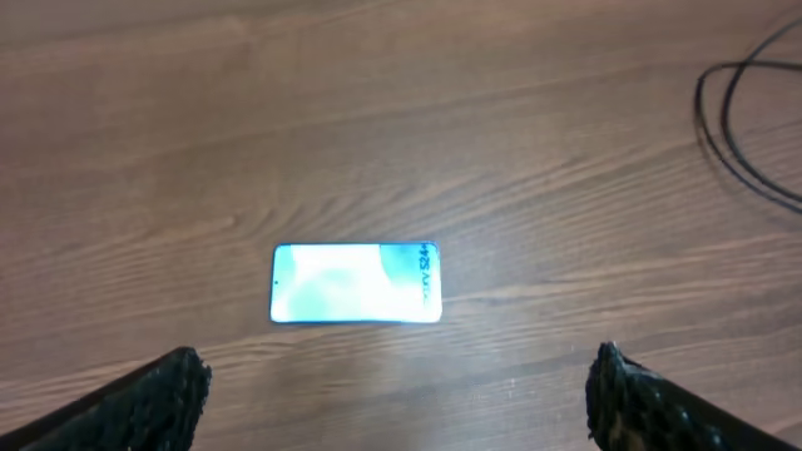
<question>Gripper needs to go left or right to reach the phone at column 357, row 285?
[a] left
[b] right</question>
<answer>a</answer>
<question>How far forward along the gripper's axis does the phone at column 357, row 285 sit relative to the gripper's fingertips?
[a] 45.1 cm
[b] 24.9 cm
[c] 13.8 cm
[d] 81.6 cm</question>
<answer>b</answer>
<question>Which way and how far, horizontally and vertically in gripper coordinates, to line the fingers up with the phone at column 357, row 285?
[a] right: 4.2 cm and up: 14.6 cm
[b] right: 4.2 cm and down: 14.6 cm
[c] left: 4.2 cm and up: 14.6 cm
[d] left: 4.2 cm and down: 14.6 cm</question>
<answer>d</answer>
